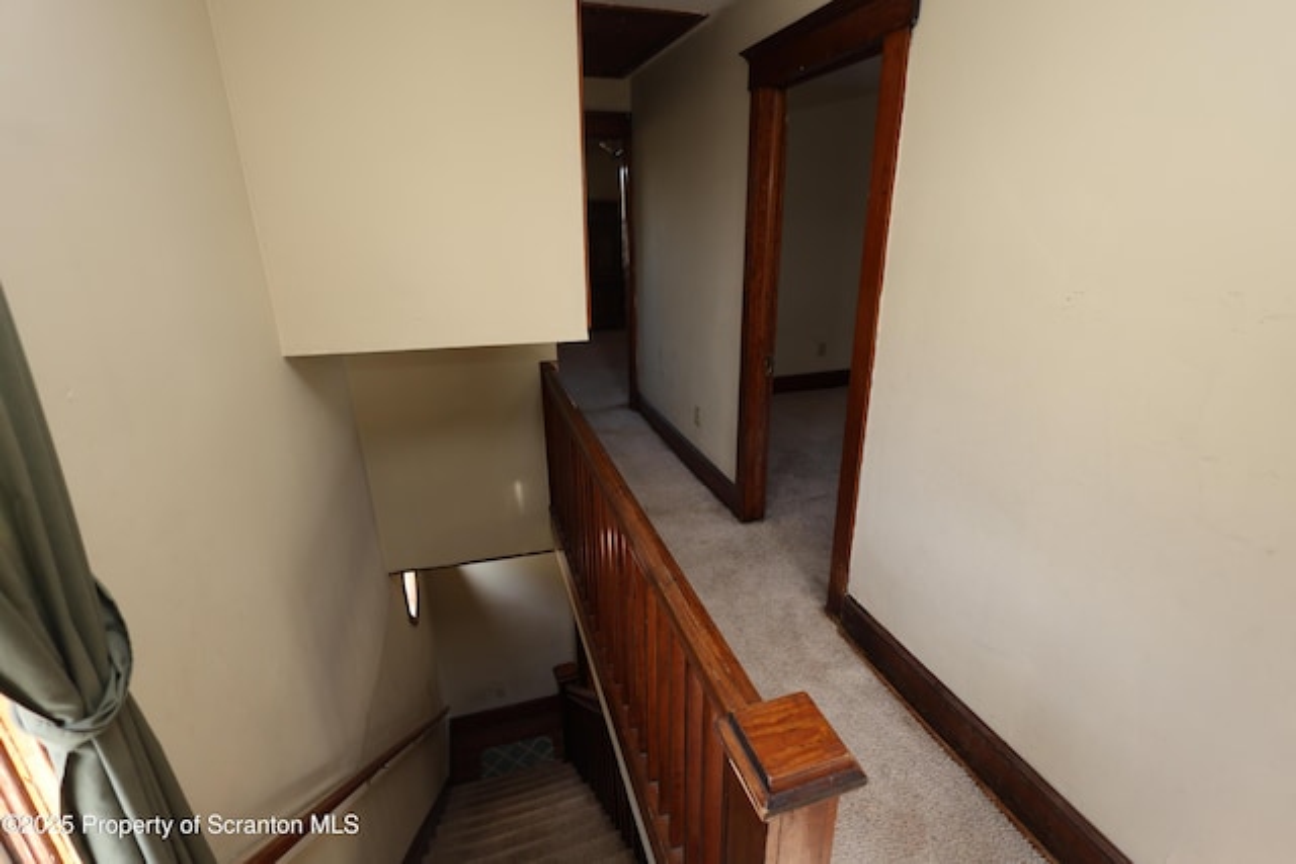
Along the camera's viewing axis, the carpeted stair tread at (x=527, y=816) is 2.956 m out.
